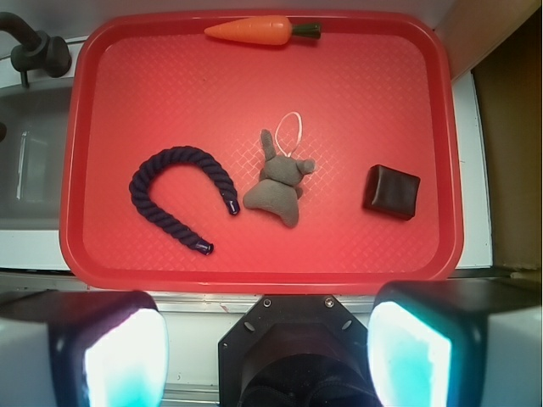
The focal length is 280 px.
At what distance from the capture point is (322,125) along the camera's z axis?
310mm

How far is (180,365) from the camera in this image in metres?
0.29

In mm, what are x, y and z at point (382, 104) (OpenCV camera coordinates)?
(141, -117, 312)

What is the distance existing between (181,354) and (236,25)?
1.197ft

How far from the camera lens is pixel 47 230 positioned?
0.31m

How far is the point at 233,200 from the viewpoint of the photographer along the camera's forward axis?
29.5 cm

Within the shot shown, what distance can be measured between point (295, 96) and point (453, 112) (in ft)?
0.57

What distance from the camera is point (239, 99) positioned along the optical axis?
1.029 ft

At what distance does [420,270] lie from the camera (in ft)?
0.96

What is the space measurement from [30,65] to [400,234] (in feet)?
1.54

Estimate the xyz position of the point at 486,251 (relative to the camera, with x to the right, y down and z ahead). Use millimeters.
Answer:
(260, 50, 299)

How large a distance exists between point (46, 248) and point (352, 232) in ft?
1.15

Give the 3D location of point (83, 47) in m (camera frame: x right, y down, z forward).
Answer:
(-0.210, -0.193, 0.316)

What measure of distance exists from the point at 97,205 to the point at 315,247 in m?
0.24

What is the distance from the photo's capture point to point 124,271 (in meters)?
0.29

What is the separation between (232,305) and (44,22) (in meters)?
0.41

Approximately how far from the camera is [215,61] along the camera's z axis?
0.32m

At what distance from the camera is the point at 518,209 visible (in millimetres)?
264
